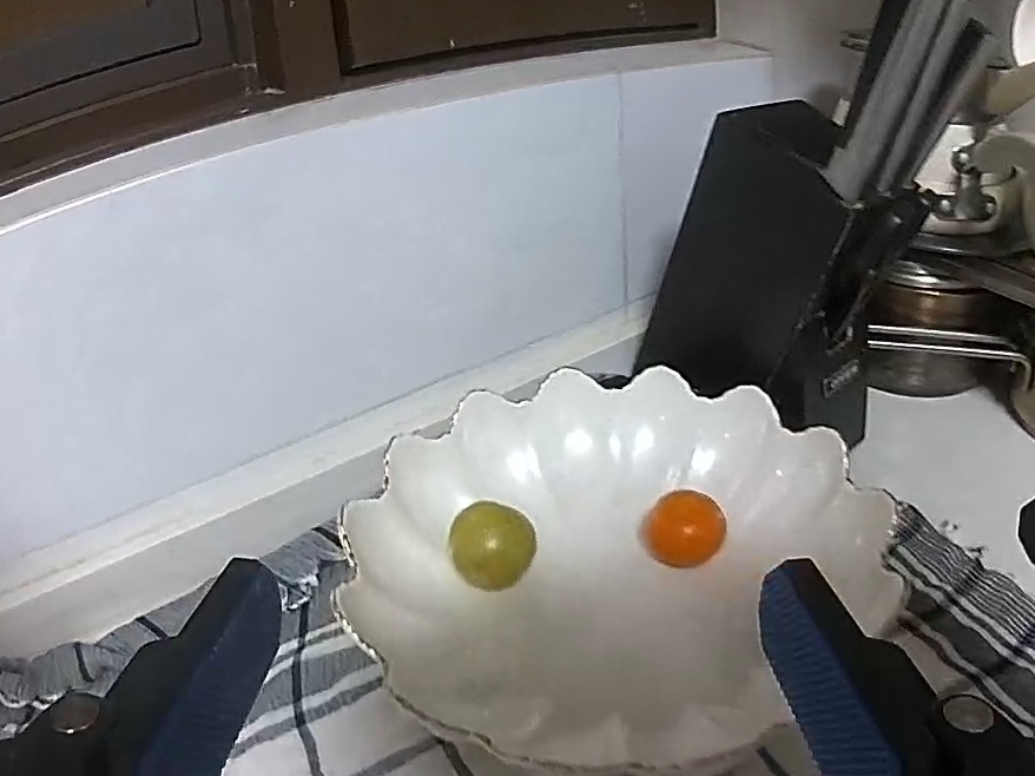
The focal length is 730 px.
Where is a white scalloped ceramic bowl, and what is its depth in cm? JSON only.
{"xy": [617, 662], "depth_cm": 34.7}
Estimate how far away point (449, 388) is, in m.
0.496
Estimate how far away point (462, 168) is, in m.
0.436
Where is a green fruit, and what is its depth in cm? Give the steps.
Location: (492, 539)
Edge pixels: (449, 532), (532, 560)
Apparent size = √((532 − 449)² + (560 − 532)²) = 88 px
Real size ≈ 4.7 cm
Depth = focal length × real size ÷ apparent size = 730 × 4.7 ÷ 88 = 39.0 cm
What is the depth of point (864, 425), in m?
0.480
